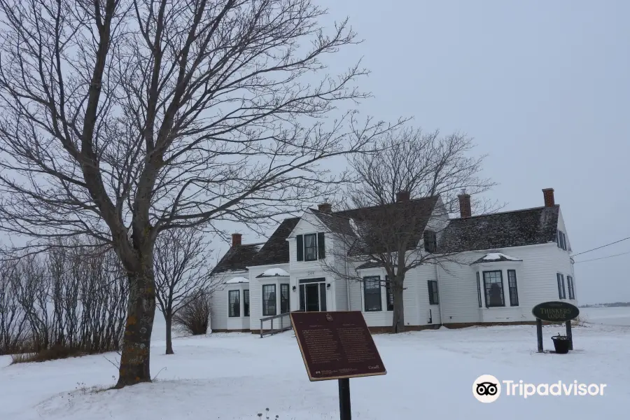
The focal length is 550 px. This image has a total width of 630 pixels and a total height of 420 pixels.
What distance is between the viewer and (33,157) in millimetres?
9586

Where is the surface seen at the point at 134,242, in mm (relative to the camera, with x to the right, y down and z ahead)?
(-3731, 674, 11336)

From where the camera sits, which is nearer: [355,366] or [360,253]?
[355,366]

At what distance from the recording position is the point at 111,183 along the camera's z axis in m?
9.81

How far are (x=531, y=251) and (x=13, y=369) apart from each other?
2285 cm

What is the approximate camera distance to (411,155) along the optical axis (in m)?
25.0

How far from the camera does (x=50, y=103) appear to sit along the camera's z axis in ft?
33.0

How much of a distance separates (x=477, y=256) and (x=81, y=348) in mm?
19388

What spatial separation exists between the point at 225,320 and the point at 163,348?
530 inches

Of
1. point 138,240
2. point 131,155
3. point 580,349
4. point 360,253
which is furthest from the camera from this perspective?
point 360,253

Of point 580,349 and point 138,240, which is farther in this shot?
point 580,349

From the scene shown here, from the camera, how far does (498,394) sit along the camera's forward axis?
1031cm

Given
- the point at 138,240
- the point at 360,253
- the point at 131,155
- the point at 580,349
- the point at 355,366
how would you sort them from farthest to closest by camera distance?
the point at 360,253 → the point at 580,349 → the point at 138,240 → the point at 131,155 → the point at 355,366

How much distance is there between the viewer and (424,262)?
2484 cm

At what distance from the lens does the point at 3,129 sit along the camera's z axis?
9969mm

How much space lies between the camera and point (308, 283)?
30031mm

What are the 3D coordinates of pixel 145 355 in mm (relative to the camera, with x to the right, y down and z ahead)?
(-3350, 2892, 10852)

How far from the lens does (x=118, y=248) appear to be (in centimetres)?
1075

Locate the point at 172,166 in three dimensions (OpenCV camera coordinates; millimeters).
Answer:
(-2737, -827, 10523)

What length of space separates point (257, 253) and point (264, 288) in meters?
3.12

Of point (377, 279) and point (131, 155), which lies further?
point (377, 279)

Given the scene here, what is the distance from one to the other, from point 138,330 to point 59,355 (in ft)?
36.7

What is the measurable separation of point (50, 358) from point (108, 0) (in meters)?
14.1
